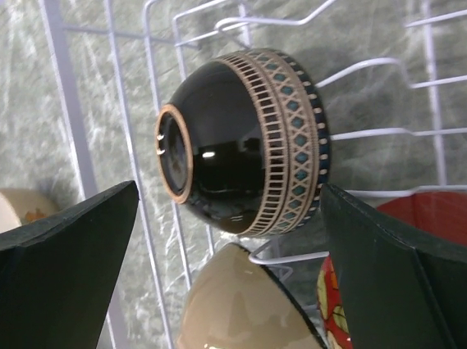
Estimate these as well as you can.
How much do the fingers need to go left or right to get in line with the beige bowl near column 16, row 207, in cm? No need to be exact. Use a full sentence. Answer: Measured sideways from the fingers, the position of the beige bowl near column 16, row 207 is 25 centimeters to the left.
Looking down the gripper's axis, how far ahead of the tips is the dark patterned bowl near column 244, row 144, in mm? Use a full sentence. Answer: For the fingertips to be even with the dark patterned bowl near column 244, row 144, the arm must advance 14 millimeters.
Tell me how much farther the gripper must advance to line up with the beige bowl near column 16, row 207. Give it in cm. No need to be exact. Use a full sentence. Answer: To be level with the beige bowl near column 16, row 207, the gripper must still advance 10 centimeters.
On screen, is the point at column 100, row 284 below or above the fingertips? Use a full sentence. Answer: In the photo, the point at column 100, row 284 is below the fingertips.
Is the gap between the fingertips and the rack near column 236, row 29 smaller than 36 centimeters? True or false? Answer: true
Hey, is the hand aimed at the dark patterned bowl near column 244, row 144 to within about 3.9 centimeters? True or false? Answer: true
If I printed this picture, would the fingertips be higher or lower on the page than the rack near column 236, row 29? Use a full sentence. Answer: The fingertips are lower in the picture.
